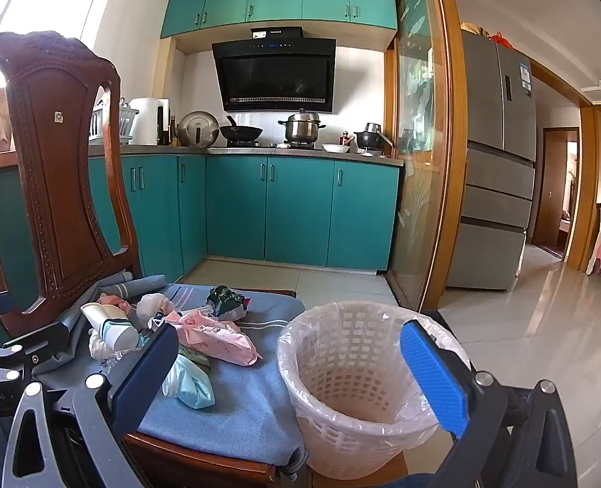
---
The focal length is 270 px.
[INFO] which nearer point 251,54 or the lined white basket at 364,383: The lined white basket at 364,383
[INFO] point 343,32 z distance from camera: 1.51 m
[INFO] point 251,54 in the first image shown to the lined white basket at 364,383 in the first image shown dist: 2.03 m
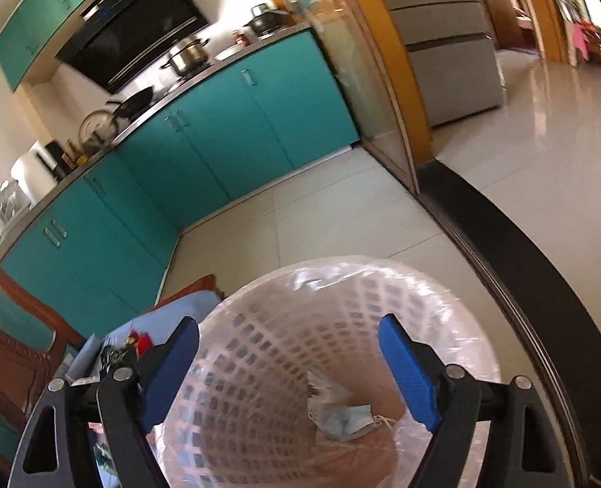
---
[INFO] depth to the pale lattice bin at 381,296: 0.24 m
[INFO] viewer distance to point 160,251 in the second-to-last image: 1.20 m
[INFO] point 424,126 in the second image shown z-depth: 0.99 m
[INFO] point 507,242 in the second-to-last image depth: 1.44 m
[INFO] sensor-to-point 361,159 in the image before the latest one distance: 1.57 m
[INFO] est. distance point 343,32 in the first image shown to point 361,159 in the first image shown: 1.07 m
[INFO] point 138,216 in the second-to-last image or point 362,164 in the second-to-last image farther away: Point 362,164 in the second-to-last image
